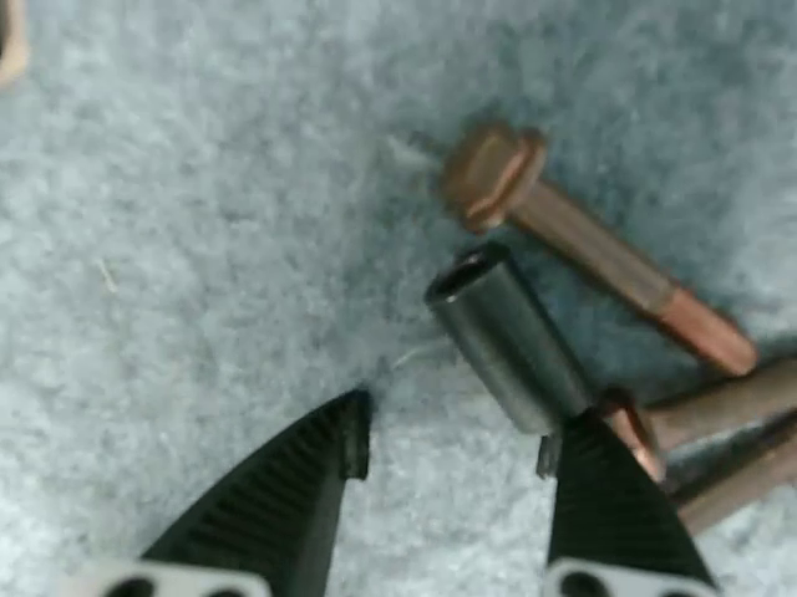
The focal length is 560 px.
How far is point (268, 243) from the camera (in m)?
0.11
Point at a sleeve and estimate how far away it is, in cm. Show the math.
Pixel: (511, 337)
Edges: (458, 262), (561, 426)
Size in pixels = √((561 − 458)² + (426 − 262)²) = 194 px
Real size ≈ 4.0 cm
Distance from the camera = focal length × real size ÷ size in pixels = 560 × 4.0 ÷ 194 = 11.5 cm
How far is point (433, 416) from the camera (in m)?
0.12
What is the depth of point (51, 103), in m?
0.10
